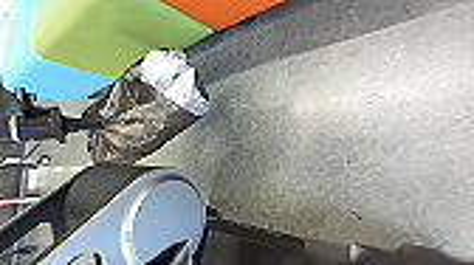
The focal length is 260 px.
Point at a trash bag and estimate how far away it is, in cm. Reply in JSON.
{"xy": [145, 108], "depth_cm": 63.0}
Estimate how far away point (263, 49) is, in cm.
80.4
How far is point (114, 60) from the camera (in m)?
0.956
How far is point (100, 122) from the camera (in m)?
0.646
